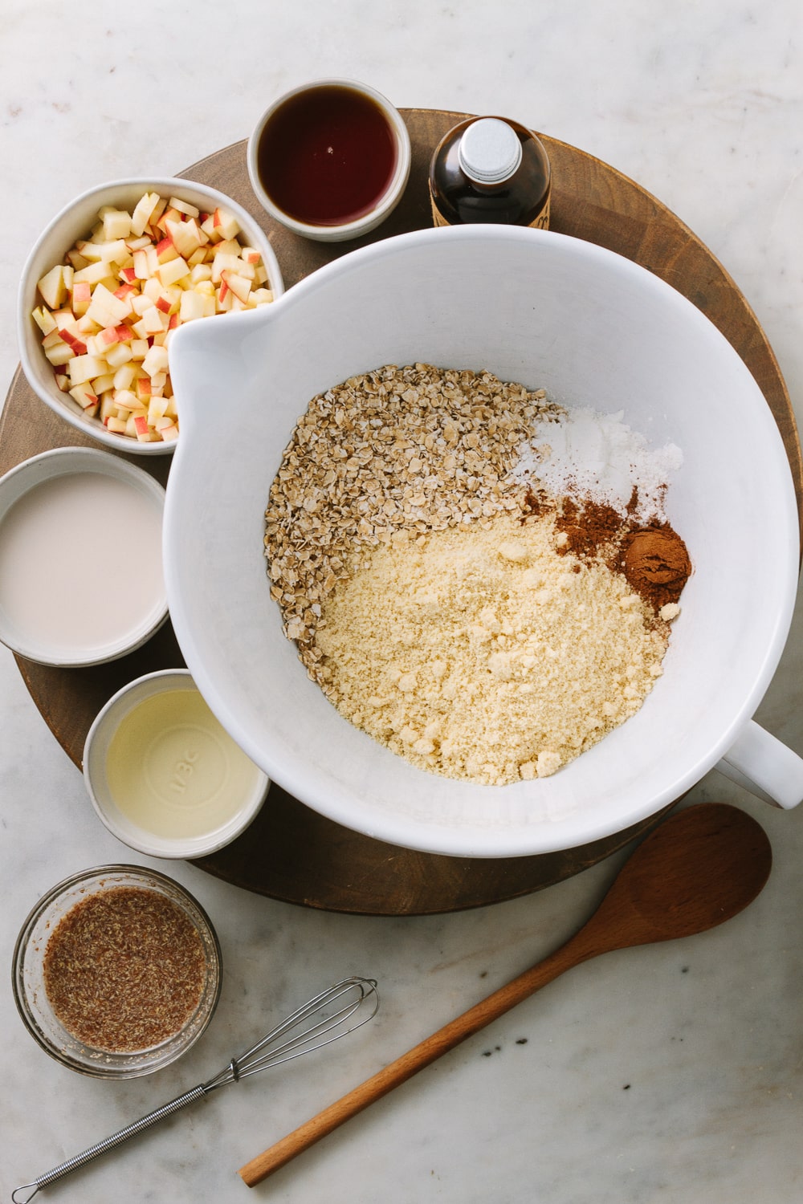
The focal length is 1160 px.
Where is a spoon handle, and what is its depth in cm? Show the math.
Pixel: (419, 1059)
Opposite edges: (242, 1177), (593, 917)
Size in the image = sqrt((593 - 242)^2 + (1177 - 917)^2) = 437 px
Physical size: about 21.7 cm
Distance from the camera = focal length * physical size / size in the image = 1160 * 21.7 / 437 = 57.6 cm
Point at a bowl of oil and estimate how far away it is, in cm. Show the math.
Pixel: (170, 770)
Opposite edges: (115, 696), (223, 845)
Size in the image = sqrt((223 - 115)^2 + (845 - 696)^2) = 184 px
Physical size: about 8.5 cm
Distance from the camera = focal length * physical size / size in the image = 1160 * 8.5 / 184 = 53.6 cm
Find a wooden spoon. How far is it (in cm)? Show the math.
Pixel: (626, 915)
Opposite edges: (243, 1179), (760, 828)
Size in the image = sqrt((760 - 243)^2 + (1179 - 828)^2) = 625 px
Physical size: about 31.0 cm
Distance from the camera = focal length * physical size / size in the image = 1160 * 31.0 / 625 = 57.5 cm
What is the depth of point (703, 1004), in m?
0.605
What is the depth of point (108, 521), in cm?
52.5
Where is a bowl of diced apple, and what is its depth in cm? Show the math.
Pixel: (132, 300)
Opposite edges: (58, 413), (209, 189)
Size in the image = sqrt((209 - 58)^2 + (413 - 189)^2) = 270 px
Physical size: about 11.9 cm
Distance from the camera = focal length * physical size / size in the image = 1160 * 11.9 / 270 = 51.1 cm
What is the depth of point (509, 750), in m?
0.469
